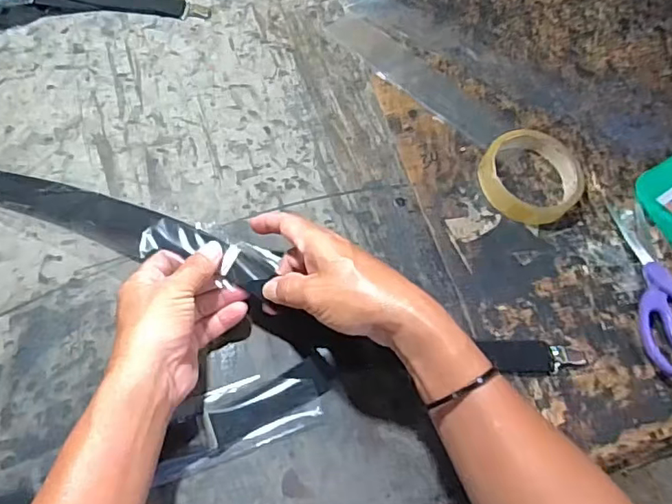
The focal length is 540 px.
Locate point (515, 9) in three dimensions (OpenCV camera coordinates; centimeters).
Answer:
(21.3, -29.5, 65.4)

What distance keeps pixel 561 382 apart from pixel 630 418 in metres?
0.055

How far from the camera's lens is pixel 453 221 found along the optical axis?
533 millimetres

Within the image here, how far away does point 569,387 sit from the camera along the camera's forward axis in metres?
0.486

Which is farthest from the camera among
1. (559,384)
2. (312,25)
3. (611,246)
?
(312,25)

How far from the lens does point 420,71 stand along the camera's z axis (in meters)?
0.603

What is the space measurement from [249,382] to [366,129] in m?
0.277

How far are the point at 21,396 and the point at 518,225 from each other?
17.94 inches

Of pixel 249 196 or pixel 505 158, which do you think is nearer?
pixel 249 196

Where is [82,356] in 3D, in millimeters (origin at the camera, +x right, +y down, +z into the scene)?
(-208, 83, 433)

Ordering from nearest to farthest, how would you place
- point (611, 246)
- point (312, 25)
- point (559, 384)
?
point (559, 384)
point (611, 246)
point (312, 25)

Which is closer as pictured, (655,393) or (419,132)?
(655,393)

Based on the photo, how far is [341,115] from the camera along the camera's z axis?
563 millimetres

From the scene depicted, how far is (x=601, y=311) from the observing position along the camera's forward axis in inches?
20.35

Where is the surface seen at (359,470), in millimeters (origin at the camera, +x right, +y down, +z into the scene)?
(14, 160, 438)

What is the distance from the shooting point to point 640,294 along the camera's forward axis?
1.705ft

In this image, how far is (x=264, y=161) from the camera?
529mm

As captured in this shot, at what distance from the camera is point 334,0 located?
0.618 meters

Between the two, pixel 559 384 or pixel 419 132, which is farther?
pixel 419 132

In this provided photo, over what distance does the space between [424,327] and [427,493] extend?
0.472 ft

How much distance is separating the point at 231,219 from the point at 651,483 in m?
1.123

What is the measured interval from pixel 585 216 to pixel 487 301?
13.8 cm

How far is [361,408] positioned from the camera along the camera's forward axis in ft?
1.502
